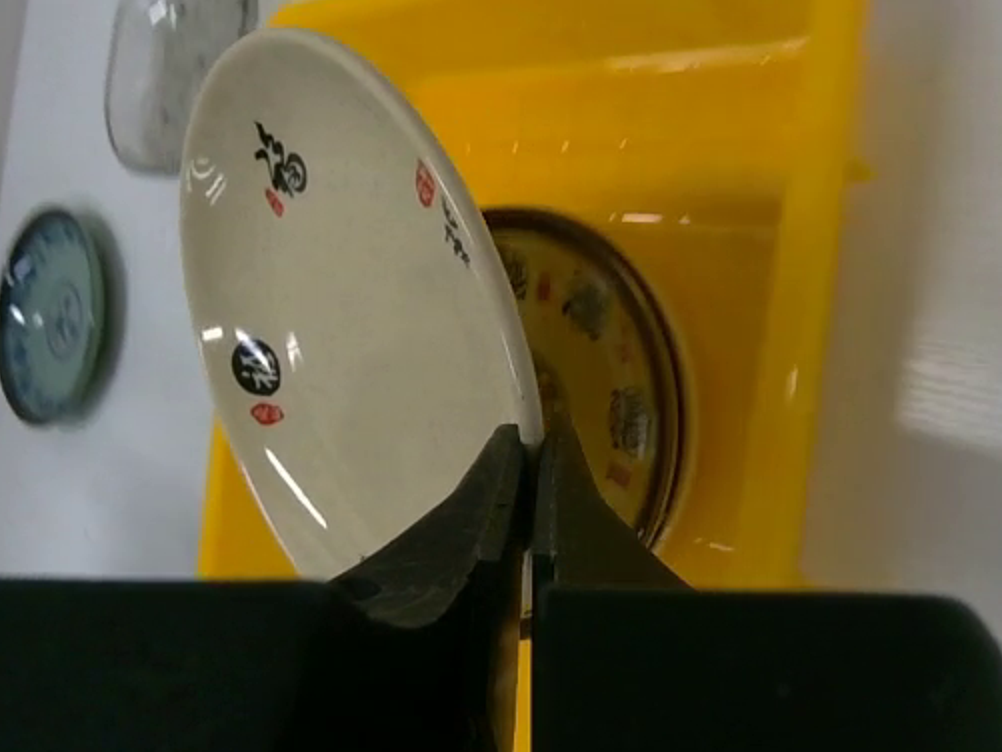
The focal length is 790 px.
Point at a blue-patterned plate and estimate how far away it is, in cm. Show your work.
Pixel: (51, 323)
Edges: (51, 209), (51, 421)
Apparent span = 421 - 209 = 212 px
Real span ≈ 14.9 cm
Depth = focal length × real span / apparent span = 790 × 14.9 / 212 = 55.5 cm
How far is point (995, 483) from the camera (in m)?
0.22
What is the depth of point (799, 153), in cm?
20.2
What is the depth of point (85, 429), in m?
0.53
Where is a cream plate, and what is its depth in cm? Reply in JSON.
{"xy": [357, 317], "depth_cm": 19.0}
